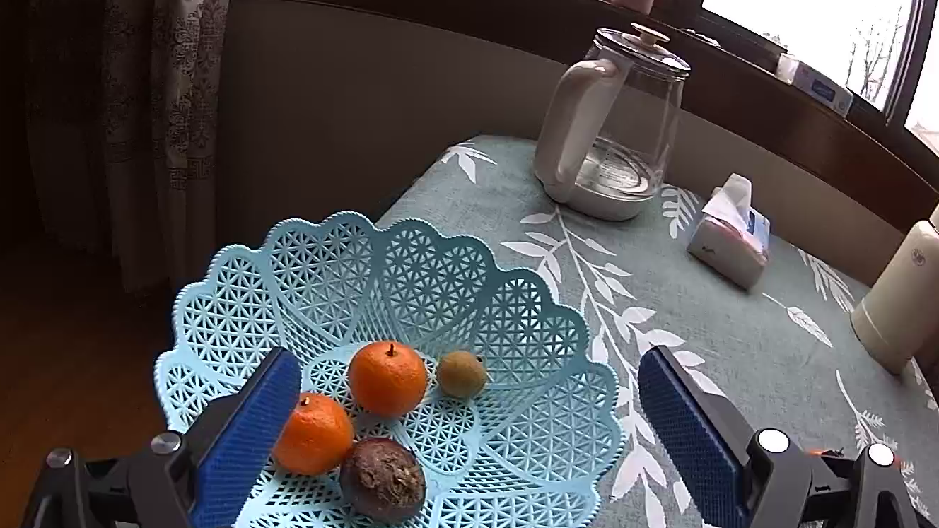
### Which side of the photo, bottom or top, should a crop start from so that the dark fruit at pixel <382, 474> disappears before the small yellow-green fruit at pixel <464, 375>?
bottom

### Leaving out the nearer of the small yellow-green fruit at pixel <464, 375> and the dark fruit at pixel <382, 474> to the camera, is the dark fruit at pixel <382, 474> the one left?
no

